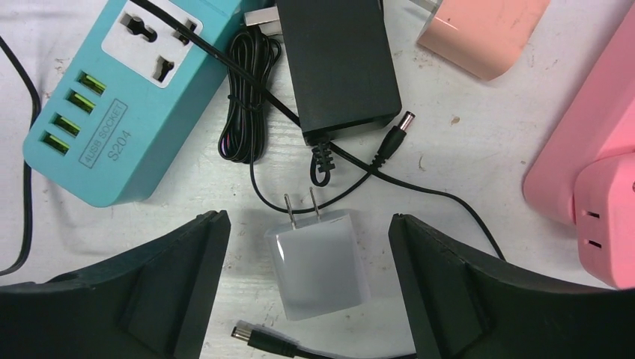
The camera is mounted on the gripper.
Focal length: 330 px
Moving from the black power adapter at pixel (340, 63) to the teal socket strip at pixel (120, 112), does the horizontal pixel coordinate increase?
A: yes
B: no

B: no

A gripper sweeps horizontally across the image from the left edge to the right edge. Which does it pass first, the black power adapter at pixel (340, 63) or the teal socket strip at pixel (120, 112)?
A: the black power adapter
B: the teal socket strip

B: the teal socket strip

